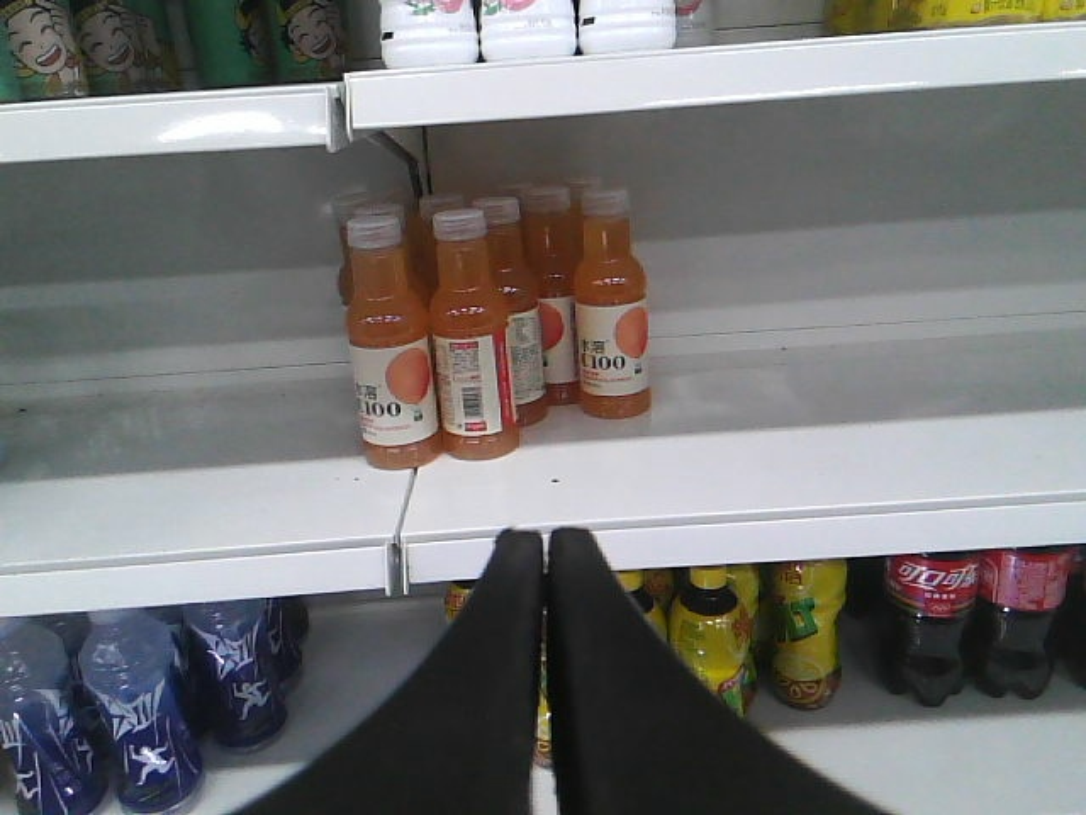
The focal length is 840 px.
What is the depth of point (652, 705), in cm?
7.4
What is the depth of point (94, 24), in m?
0.619
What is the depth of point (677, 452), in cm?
67.1
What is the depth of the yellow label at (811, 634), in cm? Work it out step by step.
Real size: about 5.5 cm
Endpoints: (776, 634), (837, 634)
Apparent size = 837 - 776 = 61 px
Depth = focal length * real size / apparent size = 840 * 5.5 / 61 = 75.7 cm
